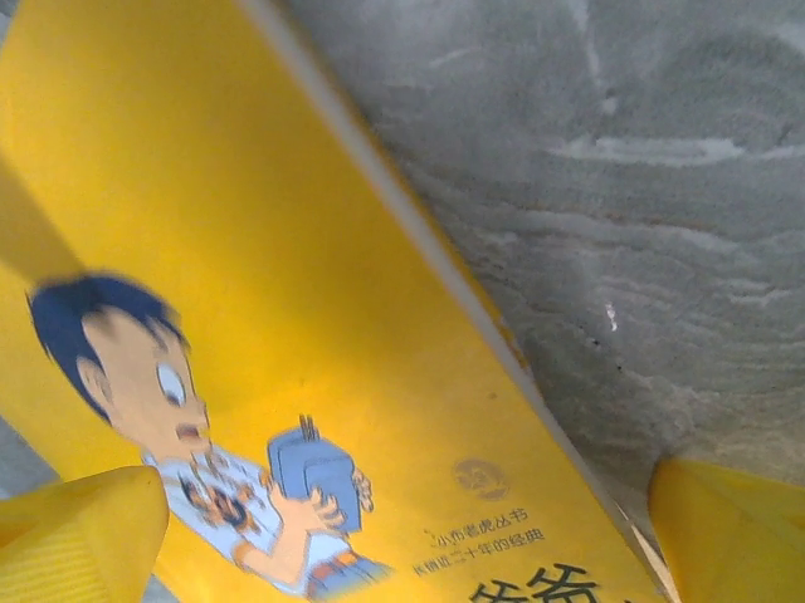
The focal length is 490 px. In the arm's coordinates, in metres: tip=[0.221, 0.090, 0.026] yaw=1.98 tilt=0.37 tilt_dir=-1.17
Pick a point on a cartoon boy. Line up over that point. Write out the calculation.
Cartoon boy: pixel (141, 374)
Where the gripper would land: (412, 481)
Offset right in the picture ≈ -0.063 m
Offset up in the picture ≈ 0.012 m
Picture right, in the arm's axes = (cos(yaw), sin(yaw)) = (cos(1.98), sin(1.98)) = (-0.398, 0.917)
Picture up, in the arm's axes = (-sin(yaw), cos(yaw)) = (-0.917, -0.398)
Move = offset right * picture right + offset up * picture up = -0.063 * (-0.398, 0.917) + 0.012 * (-0.917, -0.398) = (0.014, -0.063) m
New position = tip + move = (0.221, 0.090) + (0.014, -0.063) = (0.235, 0.027) m
Distance to move = sqrt(0.014^2 + (-0.063)^2) = 0.065 m
Lined up to begin with (within 0.02 m)? 0.065 >= 0.02, so no
